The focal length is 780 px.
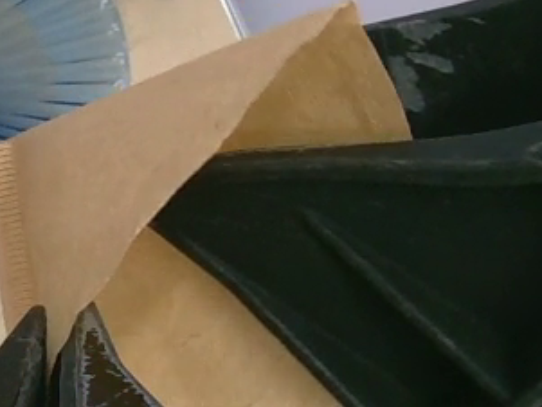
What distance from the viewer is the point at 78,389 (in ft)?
0.313

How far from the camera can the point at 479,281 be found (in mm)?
146

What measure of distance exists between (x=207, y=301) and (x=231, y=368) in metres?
0.015

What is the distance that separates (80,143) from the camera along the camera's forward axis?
0.480 feet

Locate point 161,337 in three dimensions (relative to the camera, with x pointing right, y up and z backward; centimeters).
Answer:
(-2.4, -2.8, -16.3)

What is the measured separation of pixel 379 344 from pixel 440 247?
24 millimetres

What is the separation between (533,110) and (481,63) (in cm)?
1.9

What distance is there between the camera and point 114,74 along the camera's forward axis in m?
0.270

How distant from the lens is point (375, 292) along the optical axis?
0.152 metres

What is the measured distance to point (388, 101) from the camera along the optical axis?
0.507 ft

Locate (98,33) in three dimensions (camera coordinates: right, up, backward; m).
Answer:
(-0.062, 0.061, -0.268)

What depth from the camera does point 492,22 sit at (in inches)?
8.75

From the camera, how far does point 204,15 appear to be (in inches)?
24.23

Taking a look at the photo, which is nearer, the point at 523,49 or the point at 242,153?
the point at 242,153

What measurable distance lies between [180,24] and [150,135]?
473 mm

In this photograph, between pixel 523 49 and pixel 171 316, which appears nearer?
pixel 171 316

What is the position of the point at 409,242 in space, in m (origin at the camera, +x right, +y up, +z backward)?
(0.024, -0.007, -0.147)

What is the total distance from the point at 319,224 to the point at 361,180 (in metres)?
0.012

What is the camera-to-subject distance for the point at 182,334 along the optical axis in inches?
6.54

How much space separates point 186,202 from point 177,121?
0.024 meters
